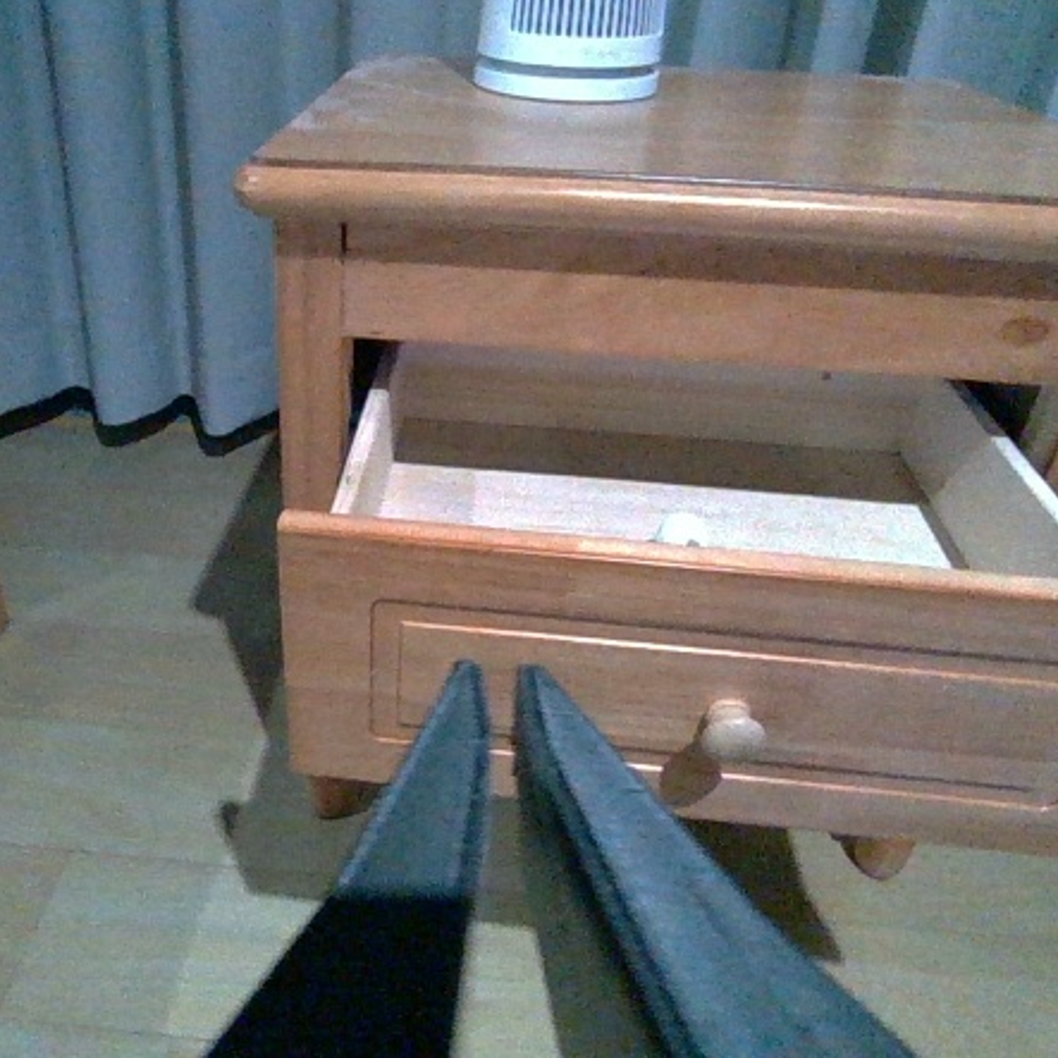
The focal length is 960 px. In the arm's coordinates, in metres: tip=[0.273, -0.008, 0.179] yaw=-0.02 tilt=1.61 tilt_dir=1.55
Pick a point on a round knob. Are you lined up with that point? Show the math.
Round knob: pixel (734, 729)
Going straight down, the gripper lands: below the image
Gap right in the image ≈ 0.130 m
Gap up in the image ≈ 0.214 m
Image right, in the arm's axes = (cos(yaw), sin(yaw)) = (cos(-0.02), sin(-0.02)) = (1.000, -0.020)
Image up, in the arm's axes = (-sin(yaw), cos(yaw)) = (0.020, 1.000)
Move = gap right × image right + gap up × image up = 0.130 × (1.000, -0.020) + 0.214 × (0.020, 1.000) = (0.134, 0.211) m
Target = tip + move = (0.273, -0.008) + (0.134, 0.211) = (0.407, 0.203) m
Distance to move = √(0.134² + 0.211²) = 0.250 m
Lined up (within 0.02 m)? 0.250 ≥ 0.02, so no
